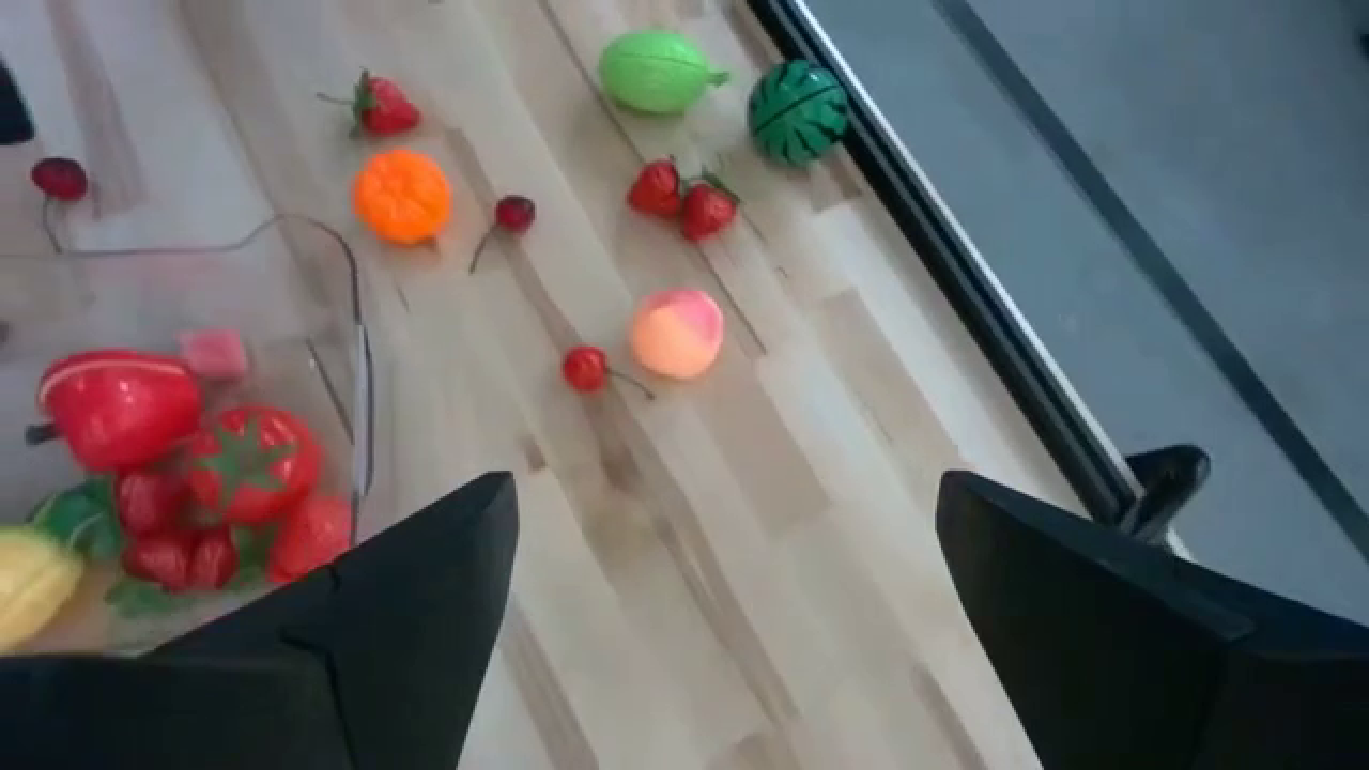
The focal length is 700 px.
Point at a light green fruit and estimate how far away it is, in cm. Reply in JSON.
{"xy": [657, 75], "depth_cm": 42.5}
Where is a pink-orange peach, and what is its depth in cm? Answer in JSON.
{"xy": [677, 324], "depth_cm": 37.0}
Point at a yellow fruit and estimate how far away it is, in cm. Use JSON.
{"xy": [39, 567], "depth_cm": 29.8}
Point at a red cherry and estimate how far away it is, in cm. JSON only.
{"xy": [58, 174], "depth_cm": 37.7}
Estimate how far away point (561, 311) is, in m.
0.412
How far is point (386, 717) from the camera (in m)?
0.066
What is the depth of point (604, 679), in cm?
35.4
